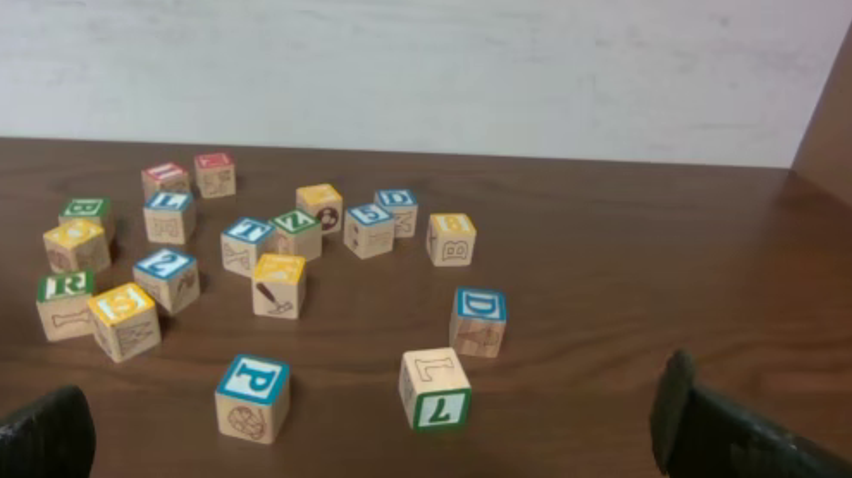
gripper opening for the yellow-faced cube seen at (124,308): 0.04 m.
